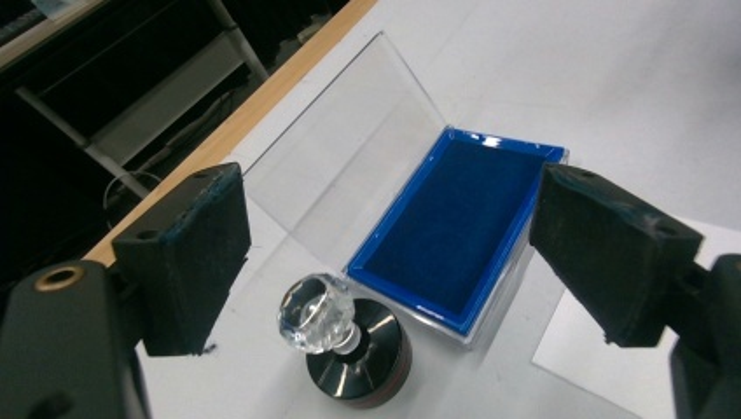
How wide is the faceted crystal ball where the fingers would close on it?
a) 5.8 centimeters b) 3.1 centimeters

b

